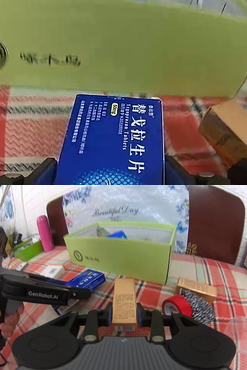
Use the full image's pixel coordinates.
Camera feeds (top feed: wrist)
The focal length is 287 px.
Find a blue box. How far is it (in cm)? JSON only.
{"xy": [113, 171], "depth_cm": 13.4}
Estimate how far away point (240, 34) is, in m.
0.210
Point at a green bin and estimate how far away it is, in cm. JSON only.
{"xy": [97, 47], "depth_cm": 20.7}
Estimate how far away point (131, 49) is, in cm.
21.1
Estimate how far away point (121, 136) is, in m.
0.152
